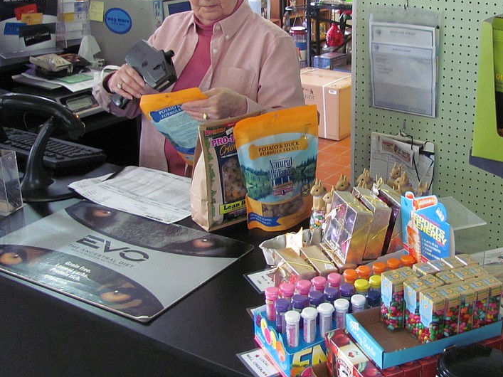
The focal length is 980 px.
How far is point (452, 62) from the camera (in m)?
2.306
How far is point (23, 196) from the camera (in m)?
2.083
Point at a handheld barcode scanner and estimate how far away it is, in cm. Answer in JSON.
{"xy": [149, 68], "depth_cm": 218.6}
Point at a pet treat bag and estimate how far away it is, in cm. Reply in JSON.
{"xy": [279, 166], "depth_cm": 190.4}
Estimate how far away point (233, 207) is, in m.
1.968
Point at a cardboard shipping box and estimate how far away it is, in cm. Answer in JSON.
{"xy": [329, 100], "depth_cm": 410.5}
